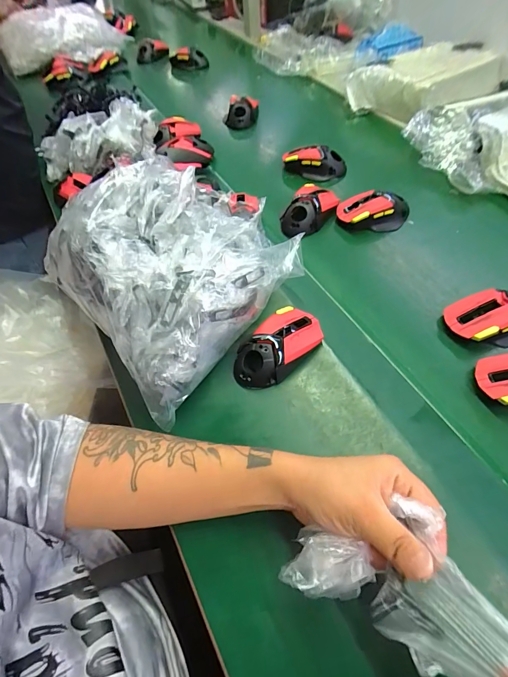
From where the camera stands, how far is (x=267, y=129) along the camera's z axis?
3.234 ft

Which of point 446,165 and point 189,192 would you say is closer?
point 189,192

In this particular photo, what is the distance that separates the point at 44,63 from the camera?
3.008ft

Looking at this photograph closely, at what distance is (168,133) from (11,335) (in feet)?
1.616

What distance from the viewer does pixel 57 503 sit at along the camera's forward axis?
300 millimetres

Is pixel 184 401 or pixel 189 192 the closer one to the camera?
pixel 184 401

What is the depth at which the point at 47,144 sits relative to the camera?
666mm

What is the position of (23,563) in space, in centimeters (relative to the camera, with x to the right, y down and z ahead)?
(-17.7, 17.3, 26.7)

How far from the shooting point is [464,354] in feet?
1.386

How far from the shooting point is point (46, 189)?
664 millimetres

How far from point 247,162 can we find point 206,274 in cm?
87.2

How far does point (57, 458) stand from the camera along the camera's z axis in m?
0.306

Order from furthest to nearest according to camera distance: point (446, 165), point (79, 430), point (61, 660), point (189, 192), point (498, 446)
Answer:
1. point (446, 165)
2. point (189, 192)
3. point (498, 446)
4. point (79, 430)
5. point (61, 660)

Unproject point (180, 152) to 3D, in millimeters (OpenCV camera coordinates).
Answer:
(-126, -320, 598)

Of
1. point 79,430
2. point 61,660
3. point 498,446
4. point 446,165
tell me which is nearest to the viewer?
point 61,660

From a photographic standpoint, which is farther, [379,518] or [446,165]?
[446,165]

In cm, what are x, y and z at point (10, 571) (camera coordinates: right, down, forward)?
(-17.8, 17.0, 25.4)

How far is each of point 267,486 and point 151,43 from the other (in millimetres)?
1169

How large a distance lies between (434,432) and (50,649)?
1.234ft

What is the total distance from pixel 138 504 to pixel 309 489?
0.494 ft

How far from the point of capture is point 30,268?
74.1cm

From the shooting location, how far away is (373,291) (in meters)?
0.483

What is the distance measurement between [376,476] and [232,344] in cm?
22.9
